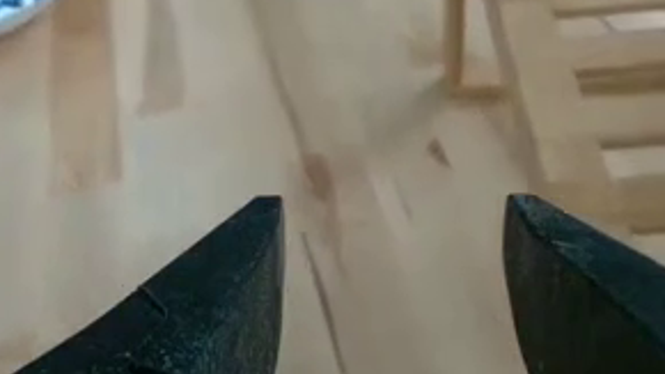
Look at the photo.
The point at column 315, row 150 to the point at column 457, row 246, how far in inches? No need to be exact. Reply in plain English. A straight line from the point at column 315, row 150 to the point at column 457, row 246 would be 4 in long.
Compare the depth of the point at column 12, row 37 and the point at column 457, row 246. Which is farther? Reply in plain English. Of the two, the point at column 12, row 37 and the point at column 457, row 246, the farther is the point at column 12, row 37.
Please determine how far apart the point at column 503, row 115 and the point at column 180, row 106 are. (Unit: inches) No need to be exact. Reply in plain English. Taking depth into account, the point at column 503, row 115 and the point at column 180, row 106 are 8 in apart.
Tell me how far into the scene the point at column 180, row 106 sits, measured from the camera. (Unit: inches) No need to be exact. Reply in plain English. The point at column 180, row 106 lies at roughly 18 in from the camera.
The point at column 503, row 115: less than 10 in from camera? no
